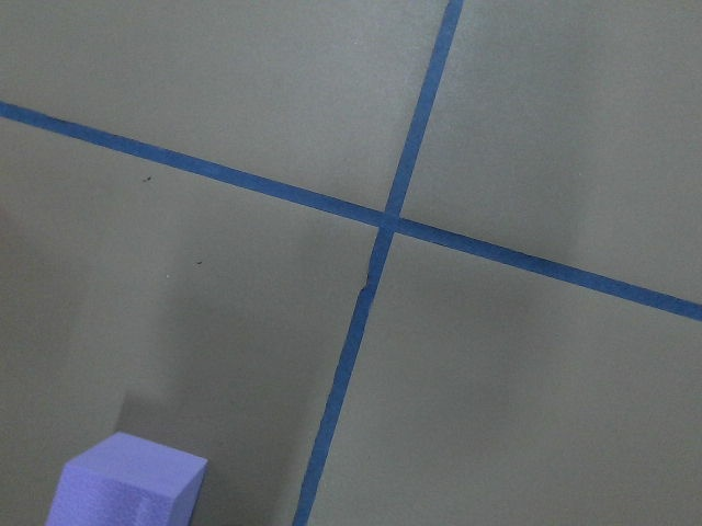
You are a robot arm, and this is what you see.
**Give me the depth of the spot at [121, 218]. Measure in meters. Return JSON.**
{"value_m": 0.329}

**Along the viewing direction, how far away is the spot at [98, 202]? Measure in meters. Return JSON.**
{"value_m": 0.330}

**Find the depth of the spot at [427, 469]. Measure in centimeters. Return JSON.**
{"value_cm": 31.6}

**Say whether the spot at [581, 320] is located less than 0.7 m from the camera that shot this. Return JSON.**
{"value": true}

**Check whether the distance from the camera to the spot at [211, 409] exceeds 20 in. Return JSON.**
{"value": false}

